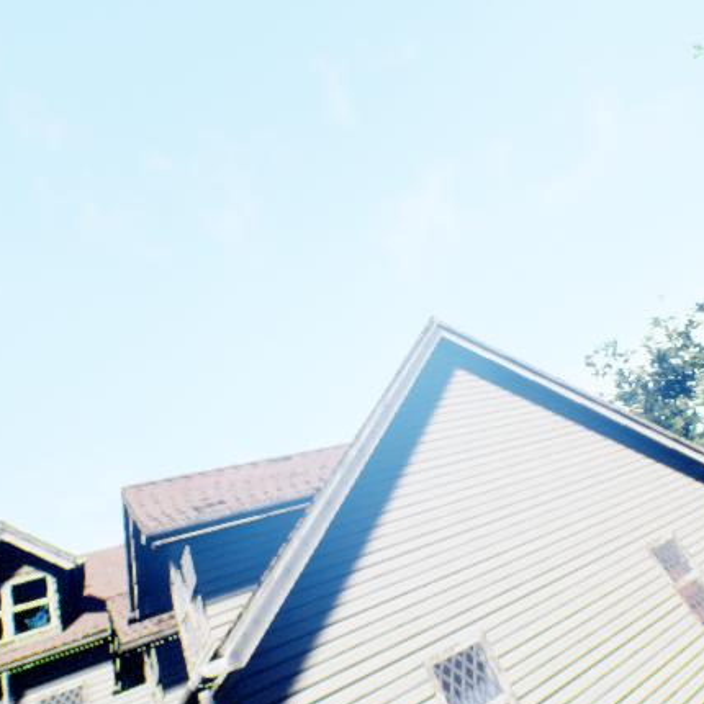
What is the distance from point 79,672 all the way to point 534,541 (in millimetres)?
11959

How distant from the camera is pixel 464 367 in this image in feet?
34.2

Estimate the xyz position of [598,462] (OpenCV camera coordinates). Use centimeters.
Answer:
(494, 220, 989)

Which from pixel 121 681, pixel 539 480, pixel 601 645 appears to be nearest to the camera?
pixel 601 645

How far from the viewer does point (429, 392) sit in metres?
9.60

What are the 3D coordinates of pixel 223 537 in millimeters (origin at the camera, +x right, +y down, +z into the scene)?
(-1868, 2801, 8092)

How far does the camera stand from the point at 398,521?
7525mm

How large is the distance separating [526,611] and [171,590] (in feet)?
20.2

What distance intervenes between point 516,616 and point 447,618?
1112mm

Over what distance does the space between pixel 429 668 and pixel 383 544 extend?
63.2 inches

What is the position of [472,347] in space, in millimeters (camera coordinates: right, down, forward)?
(2467, -75, 10283)

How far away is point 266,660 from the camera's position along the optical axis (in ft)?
19.1

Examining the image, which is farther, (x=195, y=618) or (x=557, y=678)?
(x=195, y=618)

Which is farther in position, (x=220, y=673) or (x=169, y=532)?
(x=169, y=532)

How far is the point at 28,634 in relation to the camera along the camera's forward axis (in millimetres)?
13904

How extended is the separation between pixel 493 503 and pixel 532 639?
6.69 feet

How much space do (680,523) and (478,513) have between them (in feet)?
15.3

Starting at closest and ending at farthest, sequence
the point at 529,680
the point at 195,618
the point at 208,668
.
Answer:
1. the point at 208,668
2. the point at 529,680
3. the point at 195,618

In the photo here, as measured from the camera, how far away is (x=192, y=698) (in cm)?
567

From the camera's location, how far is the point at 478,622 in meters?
6.86

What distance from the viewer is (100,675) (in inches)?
535

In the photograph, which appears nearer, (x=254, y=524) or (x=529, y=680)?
(x=529, y=680)

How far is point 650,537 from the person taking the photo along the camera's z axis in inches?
354
